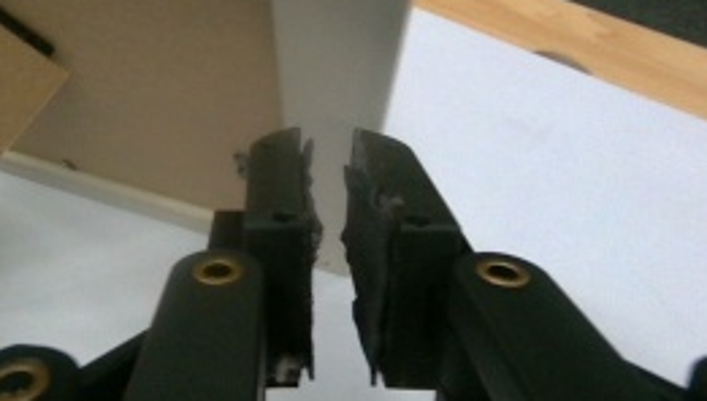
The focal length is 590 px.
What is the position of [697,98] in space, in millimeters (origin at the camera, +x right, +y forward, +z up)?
(201, 375, 61)

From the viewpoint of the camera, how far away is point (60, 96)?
0.174 m

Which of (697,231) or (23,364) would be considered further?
(697,231)

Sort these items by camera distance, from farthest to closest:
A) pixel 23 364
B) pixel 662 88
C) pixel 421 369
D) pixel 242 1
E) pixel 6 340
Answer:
1. pixel 662 88
2. pixel 6 340
3. pixel 242 1
4. pixel 421 369
5. pixel 23 364

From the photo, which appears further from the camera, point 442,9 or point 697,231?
point 442,9

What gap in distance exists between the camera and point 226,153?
18.0 cm

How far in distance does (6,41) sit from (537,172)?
0.240 meters

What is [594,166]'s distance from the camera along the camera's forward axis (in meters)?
0.305

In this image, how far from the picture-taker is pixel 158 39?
0.430 ft

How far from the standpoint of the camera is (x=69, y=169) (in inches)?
9.31

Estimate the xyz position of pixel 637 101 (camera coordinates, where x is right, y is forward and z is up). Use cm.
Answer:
(15.1, 33.9, 5.4)

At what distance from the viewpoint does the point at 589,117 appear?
326 millimetres

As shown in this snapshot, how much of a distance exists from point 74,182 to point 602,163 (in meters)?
0.251

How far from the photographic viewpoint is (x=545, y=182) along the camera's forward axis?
11.59 inches

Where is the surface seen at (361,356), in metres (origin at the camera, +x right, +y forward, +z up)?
(0.002, 0.231, -0.059)

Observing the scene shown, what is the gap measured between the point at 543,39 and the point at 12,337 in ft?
1.143

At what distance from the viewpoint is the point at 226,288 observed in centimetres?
6.7

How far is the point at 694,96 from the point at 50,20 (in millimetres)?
368

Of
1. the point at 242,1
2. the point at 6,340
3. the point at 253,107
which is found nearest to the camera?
the point at 242,1

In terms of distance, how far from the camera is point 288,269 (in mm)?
79

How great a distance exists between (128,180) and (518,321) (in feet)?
0.647

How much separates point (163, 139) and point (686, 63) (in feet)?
1.145

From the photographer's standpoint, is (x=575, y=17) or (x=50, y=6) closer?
(x=50, y=6)
